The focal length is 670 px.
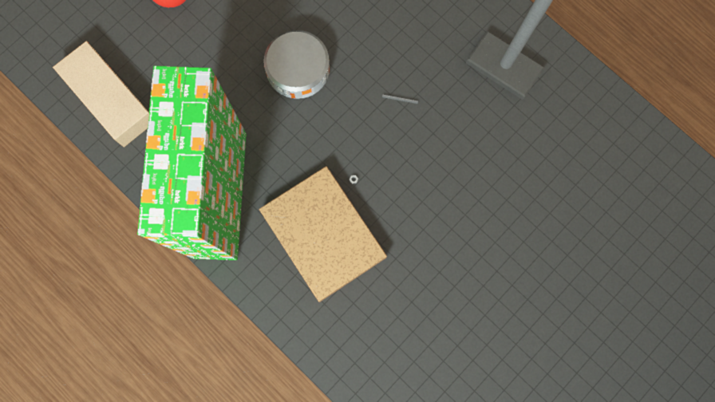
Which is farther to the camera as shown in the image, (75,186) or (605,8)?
(605,8)

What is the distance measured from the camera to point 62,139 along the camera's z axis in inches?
68.62

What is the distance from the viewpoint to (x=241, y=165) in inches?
33.56

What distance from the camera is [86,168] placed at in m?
1.730

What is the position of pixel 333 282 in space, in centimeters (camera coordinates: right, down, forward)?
(-2.9, 10.1, 82.2)

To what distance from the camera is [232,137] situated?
0.785 metres

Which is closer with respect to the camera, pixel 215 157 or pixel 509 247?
pixel 215 157

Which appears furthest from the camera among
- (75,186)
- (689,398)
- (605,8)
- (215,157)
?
(605,8)

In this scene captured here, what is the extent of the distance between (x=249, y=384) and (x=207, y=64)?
3.199ft

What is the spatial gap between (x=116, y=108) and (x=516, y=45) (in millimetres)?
508

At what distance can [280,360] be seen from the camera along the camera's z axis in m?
1.647

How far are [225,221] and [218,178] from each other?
0.068 m

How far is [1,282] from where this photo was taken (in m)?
1.673

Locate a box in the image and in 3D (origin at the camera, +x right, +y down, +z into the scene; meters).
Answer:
(192, 166), at (-0.158, -0.033, 0.637)

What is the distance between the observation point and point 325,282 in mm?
821

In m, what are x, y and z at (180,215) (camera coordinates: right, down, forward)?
(-0.167, 0.014, 0.628)

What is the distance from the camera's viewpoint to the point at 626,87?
2.953ft

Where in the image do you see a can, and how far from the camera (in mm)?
(297,64), 863 mm

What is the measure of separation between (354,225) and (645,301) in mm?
383
